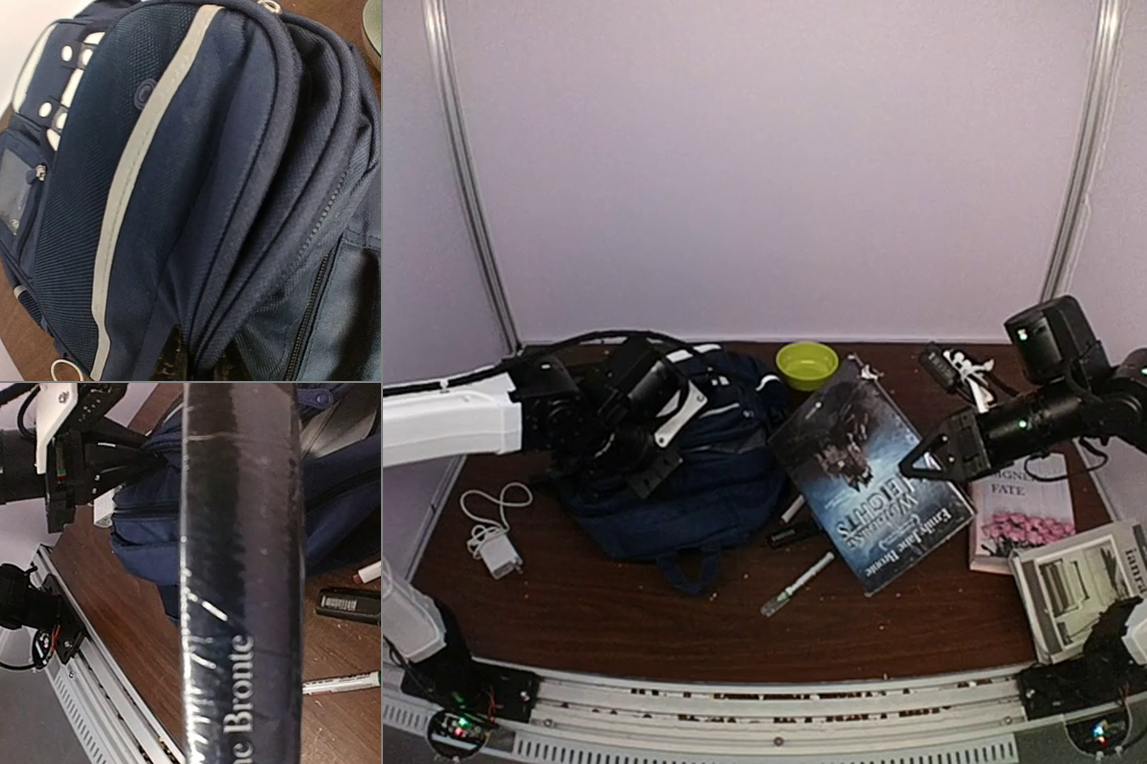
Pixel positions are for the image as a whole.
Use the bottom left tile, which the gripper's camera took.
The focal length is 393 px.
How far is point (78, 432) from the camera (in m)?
0.23
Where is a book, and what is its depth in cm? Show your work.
Position in the image: (241, 638)
Endpoints: (179, 628), (302, 624)
Size in pixels = √((302 - 179)² + (628 - 624)²) = 123 px
Real size ≈ 1.8 cm
Depth = focal length × real size / size in pixels = 393 × 1.8 / 123 = 5.8 cm
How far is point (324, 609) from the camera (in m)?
0.34
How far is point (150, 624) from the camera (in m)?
0.47
